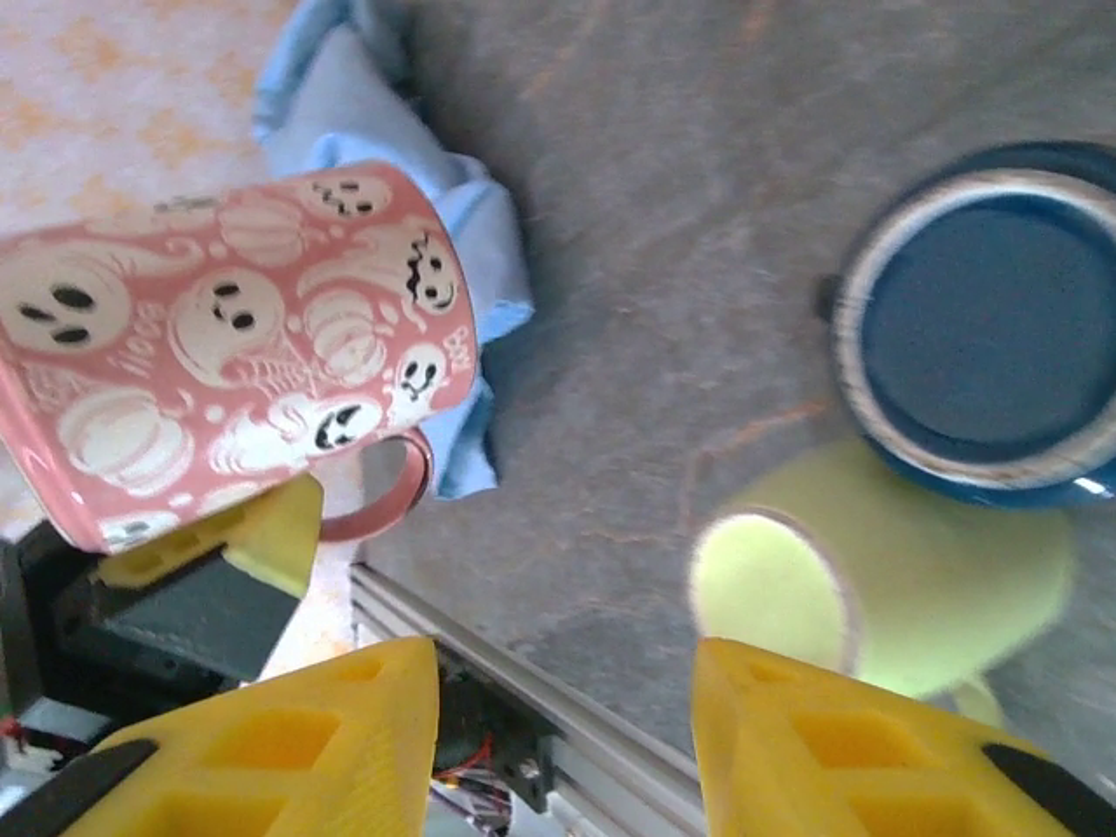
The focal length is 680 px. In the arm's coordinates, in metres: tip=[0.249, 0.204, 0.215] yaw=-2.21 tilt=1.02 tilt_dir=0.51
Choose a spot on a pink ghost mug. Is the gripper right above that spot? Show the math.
Pink ghost mug: at (244, 332)
Spot straight below the gripper: (1110, 492)
Gap right in the image ~ -0.110 m
Gap up in the image ~ 0.047 m
Image right, in the arm's axes = (cos(yaw), sin(yaw)) = (cos(-2.21), sin(-2.21)) = (-0.597, -0.803)
Image up, in the arm's axes = (-sin(yaw), cos(yaw)) = (0.803, -0.597)
Move = gap right * image right + gap up * image up = -0.110 * (-0.597, -0.803) + 0.047 * (0.803, -0.597) = (0.103, 0.060) m
Goal = tip + move = (0.249, 0.204) + (0.103, 0.060) = (0.352, 0.264) m
Distance to move = sqrt(0.103**2 + 0.060**2) = 0.119 m
Lined up (within 0.02 m)? 0.119 >= 0.02, so no
